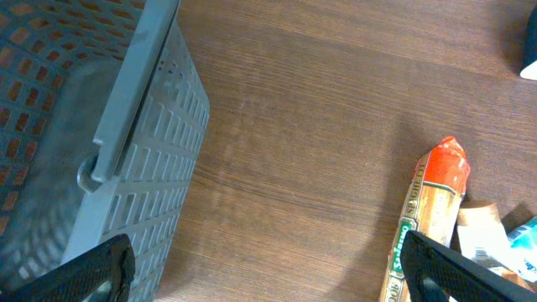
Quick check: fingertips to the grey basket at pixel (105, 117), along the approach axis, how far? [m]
0.066 m
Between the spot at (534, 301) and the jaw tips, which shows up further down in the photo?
the spot at (534, 301)
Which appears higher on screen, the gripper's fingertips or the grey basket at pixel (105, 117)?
the grey basket at pixel (105, 117)
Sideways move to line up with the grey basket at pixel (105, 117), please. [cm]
8.6 cm to the left
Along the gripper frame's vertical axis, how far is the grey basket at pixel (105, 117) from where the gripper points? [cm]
2.5 cm up
